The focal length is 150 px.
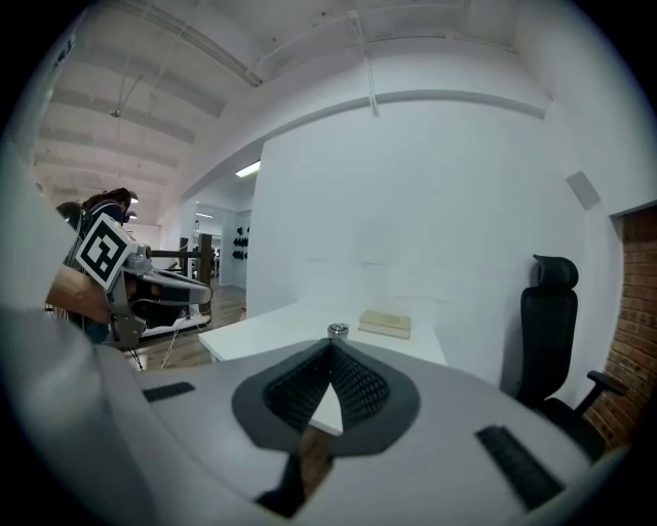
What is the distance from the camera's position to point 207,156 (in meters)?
1.819

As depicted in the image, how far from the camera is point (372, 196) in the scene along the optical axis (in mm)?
793

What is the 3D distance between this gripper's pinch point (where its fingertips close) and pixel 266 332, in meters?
0.567

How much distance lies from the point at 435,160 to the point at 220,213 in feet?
17.948

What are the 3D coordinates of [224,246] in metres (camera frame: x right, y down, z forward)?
(-3.392, -0.569, 4.309)

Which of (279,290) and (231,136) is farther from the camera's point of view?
(231,136)

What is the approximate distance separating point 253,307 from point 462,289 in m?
1.440

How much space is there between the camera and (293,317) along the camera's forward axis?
73.6cm

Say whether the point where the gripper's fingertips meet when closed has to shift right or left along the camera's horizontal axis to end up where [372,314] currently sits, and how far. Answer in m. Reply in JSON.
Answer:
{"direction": "right", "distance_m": 0.204}

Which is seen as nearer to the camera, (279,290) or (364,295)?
(364,295)

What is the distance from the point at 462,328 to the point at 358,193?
889mm

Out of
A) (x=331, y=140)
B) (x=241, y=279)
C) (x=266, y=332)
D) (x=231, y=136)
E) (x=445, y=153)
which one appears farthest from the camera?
(x=241, y=279)

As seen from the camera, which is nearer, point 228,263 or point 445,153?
point 445,153

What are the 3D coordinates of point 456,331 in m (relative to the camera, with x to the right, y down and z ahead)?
(0.604, 0.326, 0.596)

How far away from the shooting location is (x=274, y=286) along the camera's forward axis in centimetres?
108.8

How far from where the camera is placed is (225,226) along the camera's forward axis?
4.258 meters

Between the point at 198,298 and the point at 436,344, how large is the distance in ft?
2.414

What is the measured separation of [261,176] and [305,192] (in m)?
0.588

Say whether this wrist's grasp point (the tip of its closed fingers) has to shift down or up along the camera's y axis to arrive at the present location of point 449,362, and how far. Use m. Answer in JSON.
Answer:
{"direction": "down", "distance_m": 0.447}

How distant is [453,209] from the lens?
61.9 cm

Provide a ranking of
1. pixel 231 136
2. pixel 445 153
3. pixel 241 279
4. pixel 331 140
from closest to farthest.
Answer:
pixel 445 153, pixel 331 140, pixel 231 136, pixel 241 279

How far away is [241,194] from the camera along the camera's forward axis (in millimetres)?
4199

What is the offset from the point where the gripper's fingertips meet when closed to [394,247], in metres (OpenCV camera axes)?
(0.323, -0.138, 0.635)

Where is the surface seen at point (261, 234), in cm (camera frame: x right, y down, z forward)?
(-56.3, -23.5, 116.5)

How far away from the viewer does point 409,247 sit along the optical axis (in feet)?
2.336

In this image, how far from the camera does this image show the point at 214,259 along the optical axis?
14.587ft

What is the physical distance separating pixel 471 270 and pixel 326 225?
2.635 ft
